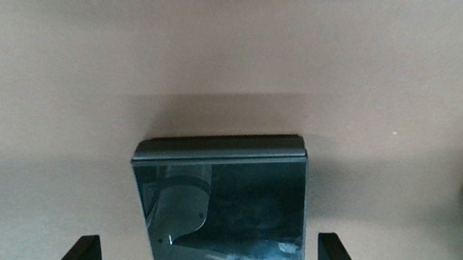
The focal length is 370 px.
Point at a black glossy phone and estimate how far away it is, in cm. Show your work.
Pixel: (222, 210)
Endpoints: (143, 214), (303, 214)
Size in the image = 303 - 143 = 160 px
True size ~ 6.8 cm
Depth = focal length * true size / size in the image = 370 * 6.8 / 160 = 15.7 cm
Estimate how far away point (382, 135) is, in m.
0.15
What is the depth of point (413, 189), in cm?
16.6
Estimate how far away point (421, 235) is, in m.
0.18
